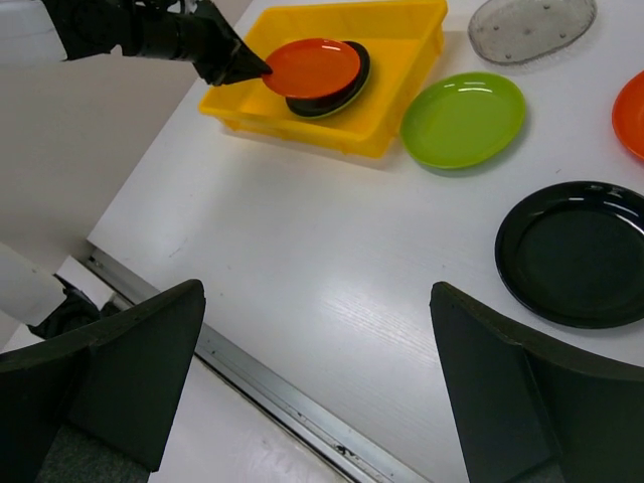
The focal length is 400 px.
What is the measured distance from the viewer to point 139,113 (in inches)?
30.90

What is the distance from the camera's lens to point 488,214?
44.0 centimetres

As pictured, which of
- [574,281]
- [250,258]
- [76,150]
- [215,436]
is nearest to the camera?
[574,281]

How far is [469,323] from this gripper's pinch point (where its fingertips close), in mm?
61

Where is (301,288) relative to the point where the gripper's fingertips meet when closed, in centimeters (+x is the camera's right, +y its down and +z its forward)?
(-3.2, 4.4, 35.6)

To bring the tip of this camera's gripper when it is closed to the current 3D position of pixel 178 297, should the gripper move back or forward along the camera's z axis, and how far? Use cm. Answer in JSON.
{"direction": "back", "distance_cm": 2.3}

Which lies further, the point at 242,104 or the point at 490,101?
the point at 242,104

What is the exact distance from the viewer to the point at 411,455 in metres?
0.37

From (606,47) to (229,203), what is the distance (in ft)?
1.79

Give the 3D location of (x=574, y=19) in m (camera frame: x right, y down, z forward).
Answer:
(0.309, -0.278, 0.496)

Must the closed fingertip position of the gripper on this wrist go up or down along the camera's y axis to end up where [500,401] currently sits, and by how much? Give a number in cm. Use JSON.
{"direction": "down", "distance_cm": 1.7}

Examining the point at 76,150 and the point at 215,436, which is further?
the point at 76,150

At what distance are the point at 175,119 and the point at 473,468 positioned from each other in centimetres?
86.1

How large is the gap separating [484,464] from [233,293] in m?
0.49

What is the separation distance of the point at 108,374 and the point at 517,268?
1.278ft

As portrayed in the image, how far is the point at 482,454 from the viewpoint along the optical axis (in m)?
0.10

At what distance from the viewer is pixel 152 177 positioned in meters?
0.77

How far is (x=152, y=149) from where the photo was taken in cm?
81.1

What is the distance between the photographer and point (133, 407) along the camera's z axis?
0.10 metres

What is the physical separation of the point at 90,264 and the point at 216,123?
14.19 inches

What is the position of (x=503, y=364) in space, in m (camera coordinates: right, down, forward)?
(0.038, 0.028, 0.086)

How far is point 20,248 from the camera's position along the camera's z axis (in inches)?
27.25

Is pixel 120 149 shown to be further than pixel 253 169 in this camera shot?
Yes

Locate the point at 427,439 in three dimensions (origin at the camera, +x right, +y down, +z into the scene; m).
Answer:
(0.091, 0.190, 0.371)

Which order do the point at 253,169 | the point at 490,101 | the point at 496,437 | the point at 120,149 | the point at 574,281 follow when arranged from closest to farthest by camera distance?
the point at 496,437 < the point at 574,281 < the point at 490,101 < the point at 253,169 < the point at 120,149

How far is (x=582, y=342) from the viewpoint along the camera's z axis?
1.151ft

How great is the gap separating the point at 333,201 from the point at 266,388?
0.834 ft
